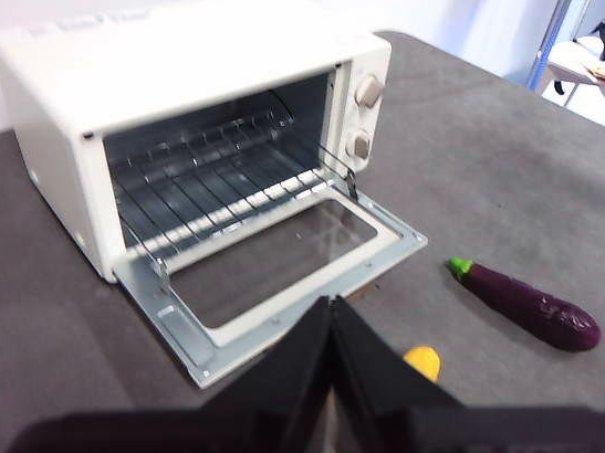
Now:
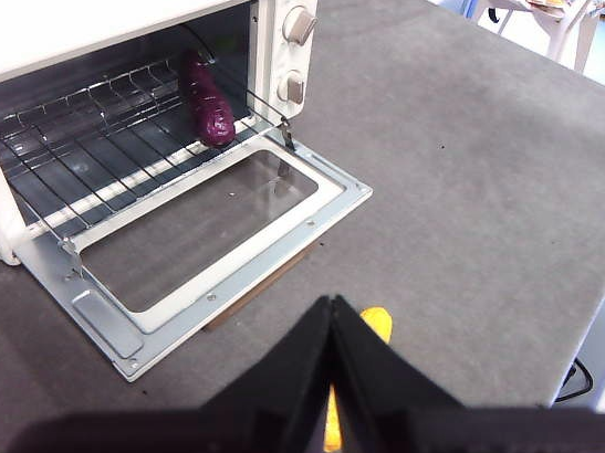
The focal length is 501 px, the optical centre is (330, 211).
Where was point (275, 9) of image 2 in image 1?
[350, 78]
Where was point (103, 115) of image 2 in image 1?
[195, 161]
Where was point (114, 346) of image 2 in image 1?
[190, 356]
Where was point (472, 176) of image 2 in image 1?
[527, 235]
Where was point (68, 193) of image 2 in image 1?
[163, 223]
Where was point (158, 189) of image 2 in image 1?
[238, 226]
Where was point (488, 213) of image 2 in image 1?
[541, 271]
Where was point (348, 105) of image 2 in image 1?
[410, 163]
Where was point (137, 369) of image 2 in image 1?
[209, 378]
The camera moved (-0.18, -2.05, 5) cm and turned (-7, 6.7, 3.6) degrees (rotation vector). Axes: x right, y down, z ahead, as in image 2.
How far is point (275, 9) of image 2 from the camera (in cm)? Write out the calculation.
In image 1: (350, 78)
Lens distortion: small
Corrected for the turn = (350, 78) rotated by (7, -6.7, -3.6) degrees = (280, 10)
Parallax in x = 280 − 275 = 5 px, too small to triangulate
Depth by eye ≈ 48.7 cm
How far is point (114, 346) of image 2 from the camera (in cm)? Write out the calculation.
In image 1: (190, 356)
Lens distortion: small
Corrected for the turn = (190, 356) rotated by (7, -6.7, -3.6) degrees = (137, 306)
Parallax in y = 306 − 346 = -40 px
Pixels from centre = 306 − 211 = 95 px
Depth = (focal length × move down − pixels from centre × move ahead) ÷ parallax = (501 × (-2.05) − 95 × 5) ÷ (-40) = (-1027.05 − 475) ÷ (-40) = -1502.05 ÷ (-40) = 37.6 cm
